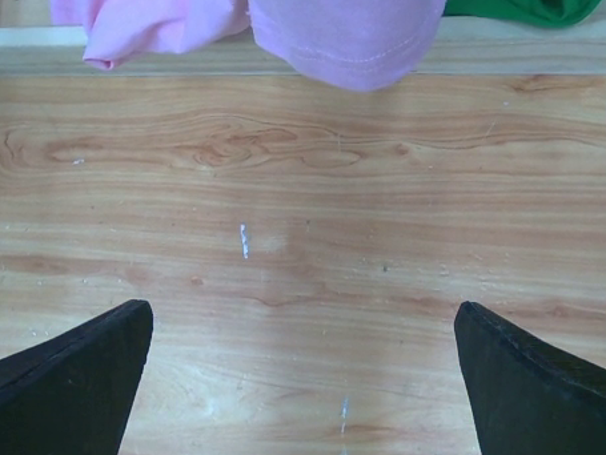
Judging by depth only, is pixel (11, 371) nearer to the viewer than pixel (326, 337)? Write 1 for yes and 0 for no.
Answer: 1
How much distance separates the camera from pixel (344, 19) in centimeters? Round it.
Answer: 19 cm
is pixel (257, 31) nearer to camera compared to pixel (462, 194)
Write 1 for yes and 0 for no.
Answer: 1
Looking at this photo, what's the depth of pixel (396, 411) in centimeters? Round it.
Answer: 36 cm
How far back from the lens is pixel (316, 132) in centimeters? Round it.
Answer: 40 cm
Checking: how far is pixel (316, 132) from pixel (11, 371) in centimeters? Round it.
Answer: 33 cm
